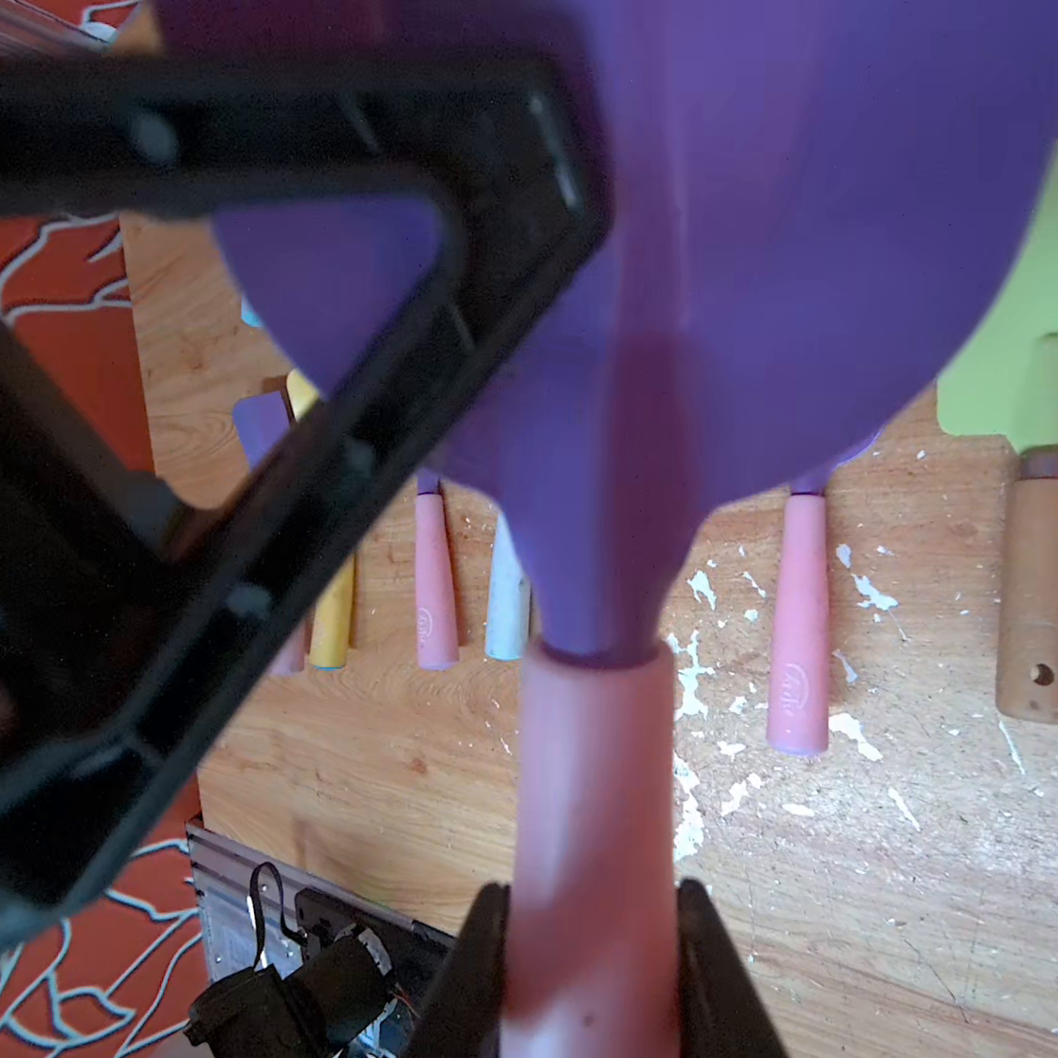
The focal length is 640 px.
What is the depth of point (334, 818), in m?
0.529
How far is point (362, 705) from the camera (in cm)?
49.0
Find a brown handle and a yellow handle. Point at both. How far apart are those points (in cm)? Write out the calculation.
Brown handle: pixel (1040, 590), depth: about 22.2 cm
Yellow handle: pixel (332, 653), depth: about 45.7 cm
Offset across the image: about 34.7 cm
Depth offset = 45.7 - 22.2 = 23.5 cm
Straight-line distance = sqrt(offset across the image^2 + depth offset^2) = sqrt(34.7^2 + 23.5^2) = 41.9 cm
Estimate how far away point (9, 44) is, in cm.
57.5
